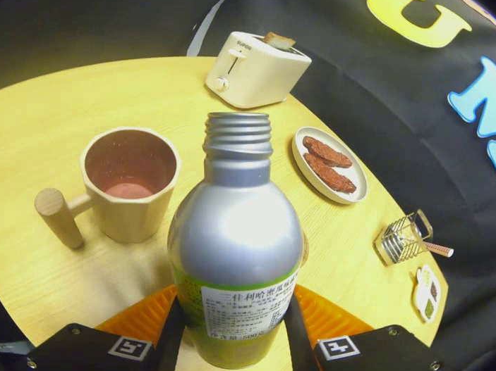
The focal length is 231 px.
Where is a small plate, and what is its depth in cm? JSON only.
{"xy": [353, 194], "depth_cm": 40.4}
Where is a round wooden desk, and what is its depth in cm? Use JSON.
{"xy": [61, 103], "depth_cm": 30.0}
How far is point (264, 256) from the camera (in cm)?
8.3
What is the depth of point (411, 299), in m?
0.329
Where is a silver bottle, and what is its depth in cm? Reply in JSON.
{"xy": [235, 230], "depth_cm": 8.2}
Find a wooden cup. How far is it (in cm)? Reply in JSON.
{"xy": [130, 181], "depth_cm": 23.7}
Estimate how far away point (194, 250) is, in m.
0.084
